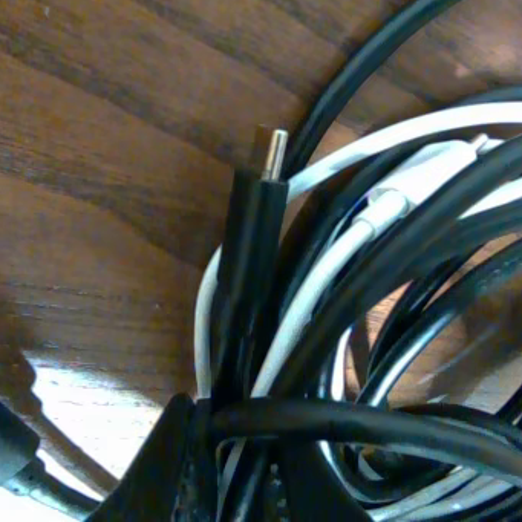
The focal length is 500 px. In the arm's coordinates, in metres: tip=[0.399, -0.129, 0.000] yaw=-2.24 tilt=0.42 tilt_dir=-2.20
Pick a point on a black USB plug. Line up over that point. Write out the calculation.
Black USB plug: pixel (257, 198)
Where the gripper would land: (228, 423)
Offset right in the image ≈ 0.003 m
Offset up in the image ≈ 0.046 m
Image right, in the arm's axes = (cos(yaw), sin(yaw)) = (cos(-2.24), sin(-2.24)) = (-0.620, -0.784)
Image up, in the arm's axes = (-sin(yaw), cos(yaw)) = (0.784, -0.620)
Move = offset right × image right + offset up × image up = 0.003 × (-0.620, -0.784) + 0.046 × (0.784, -0.620) = (0.034, -0.031) m
New position = tip + move = (0.399, -0.129) + (0.034, -0.031) = (0.433, -0.160) m
Length of the move = √(0.034² + (-0.031)²) = 0.046 m
Lined up already (within 0.02 m)? 0.046 ≥ 0.02, so no
